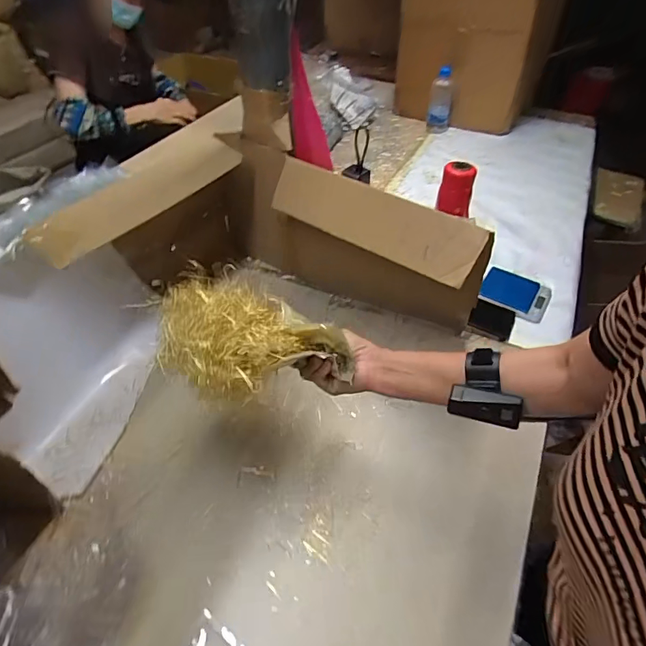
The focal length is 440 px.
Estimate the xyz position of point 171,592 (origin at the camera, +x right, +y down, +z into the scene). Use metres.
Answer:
(-0.180, 0.320, 0.523)

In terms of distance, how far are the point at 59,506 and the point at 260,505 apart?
0.270 metres

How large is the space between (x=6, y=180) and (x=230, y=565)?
194.7 centimetres

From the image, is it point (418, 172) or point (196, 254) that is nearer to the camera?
point (196, 254)

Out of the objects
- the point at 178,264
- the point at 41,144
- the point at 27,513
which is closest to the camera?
the point at 27,513

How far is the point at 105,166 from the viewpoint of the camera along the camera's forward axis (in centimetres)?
117.1

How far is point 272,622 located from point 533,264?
0.852 m

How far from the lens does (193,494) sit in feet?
2.013

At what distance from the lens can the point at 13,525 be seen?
1.831ft

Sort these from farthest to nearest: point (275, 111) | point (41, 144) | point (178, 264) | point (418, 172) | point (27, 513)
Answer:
point (41, 144) → point (418, 172) → point (178, 264) → point (275, 111) → point (27, 513)

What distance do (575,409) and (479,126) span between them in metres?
1.389

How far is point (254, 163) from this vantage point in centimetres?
77.1

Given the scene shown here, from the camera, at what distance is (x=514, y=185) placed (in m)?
1.264

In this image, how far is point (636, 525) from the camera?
0.256 metres

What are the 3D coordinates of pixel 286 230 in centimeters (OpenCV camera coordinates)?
(-7.9, -19.7, 94.0)

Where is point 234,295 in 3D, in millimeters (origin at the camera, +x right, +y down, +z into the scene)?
(-109, -34, 542)

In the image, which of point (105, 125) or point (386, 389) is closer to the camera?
point (386, 389)

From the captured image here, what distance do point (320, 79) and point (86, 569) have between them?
1.877 meters

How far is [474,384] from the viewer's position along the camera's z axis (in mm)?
469

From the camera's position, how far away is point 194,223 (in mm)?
859

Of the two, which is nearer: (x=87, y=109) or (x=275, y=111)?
(x=275, y=111)

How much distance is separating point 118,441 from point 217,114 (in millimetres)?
1399

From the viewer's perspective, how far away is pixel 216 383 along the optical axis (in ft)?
1.644
